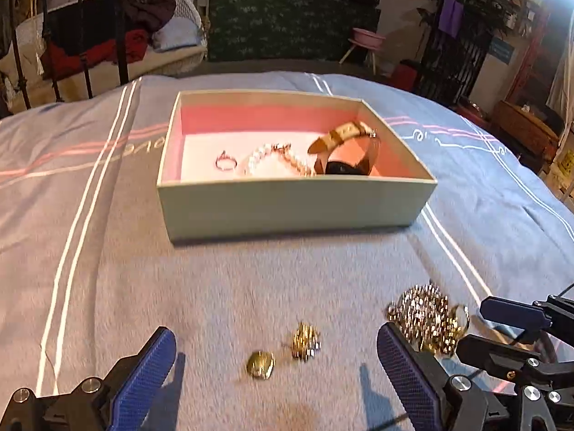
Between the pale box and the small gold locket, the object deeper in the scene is the pale box.
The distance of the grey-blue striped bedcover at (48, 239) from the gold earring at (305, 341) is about 22 centimeters.
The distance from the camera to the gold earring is 14 centimeters.
